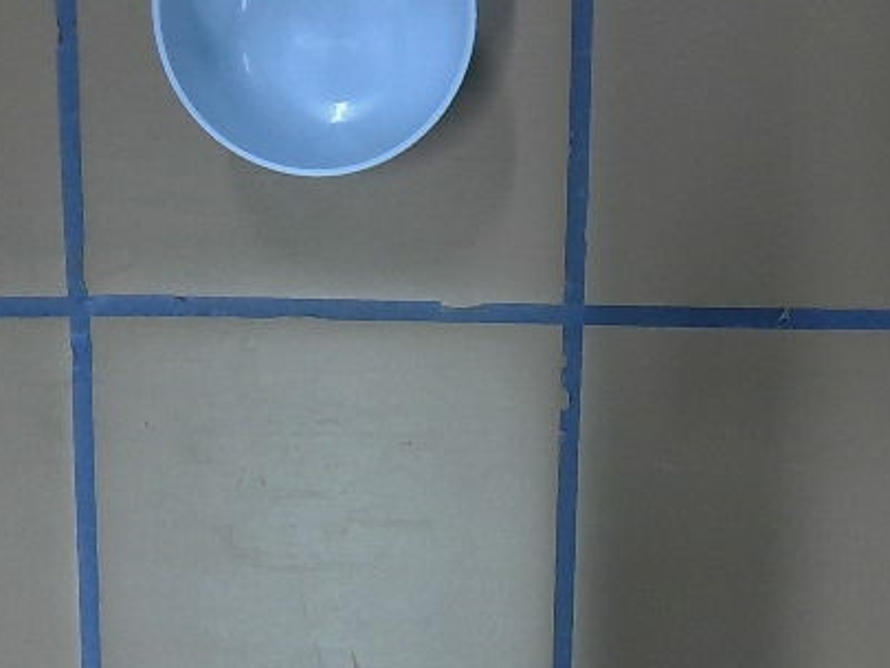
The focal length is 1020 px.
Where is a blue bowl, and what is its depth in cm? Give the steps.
Location: (313, 34)
Edge pixels: (157, 45), (473, 45)
Span in the image = 473 − 157 = 316 px
Real span ≈ 13.3 cm
Distance from the camera = focal length × real span / span in the image = 1020 × 13.3 / 316 = 42.9 cm
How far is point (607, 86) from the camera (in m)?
0.48
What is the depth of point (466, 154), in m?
0.49
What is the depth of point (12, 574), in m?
0.52
